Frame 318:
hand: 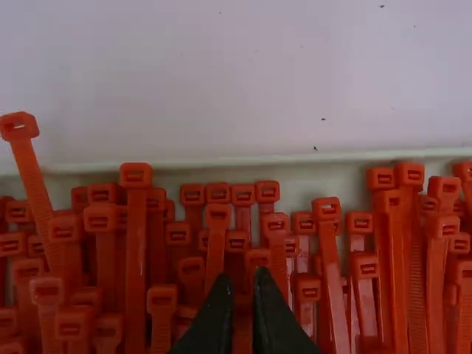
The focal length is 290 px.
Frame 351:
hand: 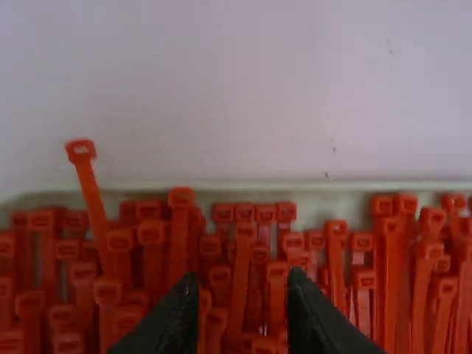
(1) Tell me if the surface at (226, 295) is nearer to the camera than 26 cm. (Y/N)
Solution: Y
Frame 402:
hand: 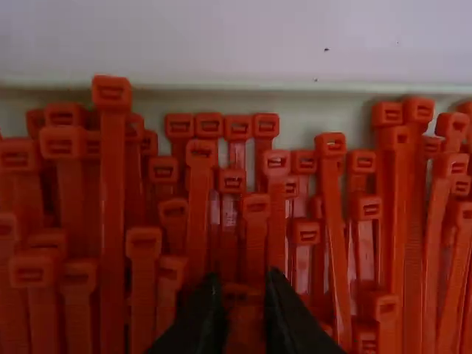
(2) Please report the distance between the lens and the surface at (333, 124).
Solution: Around 10.4 cm
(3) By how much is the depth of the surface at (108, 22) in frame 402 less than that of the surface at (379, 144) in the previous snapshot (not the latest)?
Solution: 5.1 cm
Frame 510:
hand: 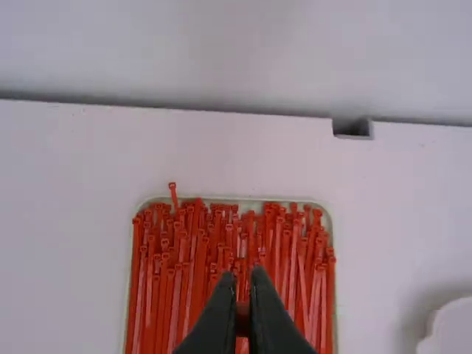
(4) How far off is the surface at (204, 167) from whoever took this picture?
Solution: Around 40.3 cm
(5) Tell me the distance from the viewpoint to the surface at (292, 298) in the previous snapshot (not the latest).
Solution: Around 7.8 cm
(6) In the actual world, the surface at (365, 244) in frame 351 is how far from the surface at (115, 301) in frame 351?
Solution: Around 10.5 cm
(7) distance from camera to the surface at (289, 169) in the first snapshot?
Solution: Around 11.4 cm
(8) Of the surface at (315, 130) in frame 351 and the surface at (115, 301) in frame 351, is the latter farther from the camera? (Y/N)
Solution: N
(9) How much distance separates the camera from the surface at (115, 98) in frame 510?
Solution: Around 43.1 cm
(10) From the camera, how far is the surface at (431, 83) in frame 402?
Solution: Around 11.8 cm
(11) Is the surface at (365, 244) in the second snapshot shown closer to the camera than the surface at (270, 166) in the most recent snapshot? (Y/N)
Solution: Y
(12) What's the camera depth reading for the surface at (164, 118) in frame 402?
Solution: Around 9.1 cm
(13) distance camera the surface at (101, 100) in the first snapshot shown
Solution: Around 11.6 cm
